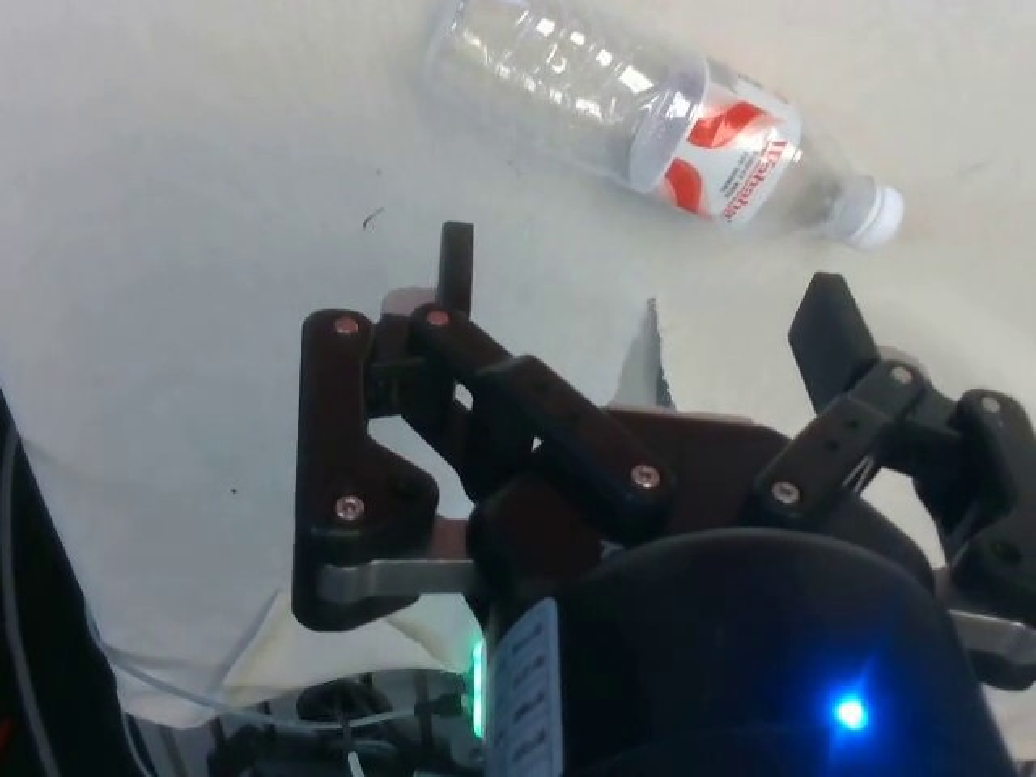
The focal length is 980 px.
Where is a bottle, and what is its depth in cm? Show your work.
Pixel: (649, 104)
Opposite edges: (430, 36), (904, 205)
Size in the image = √((904 - 430)² + (205 - 36)²) = 503 px
Physical size ≈ 23.2 cm
Depth = focal length × physical size / size in the image = 980 × 23.2 / 503 = 45.2 cm
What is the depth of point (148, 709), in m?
0.741
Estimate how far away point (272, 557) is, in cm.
65.0
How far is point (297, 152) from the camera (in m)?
0.483
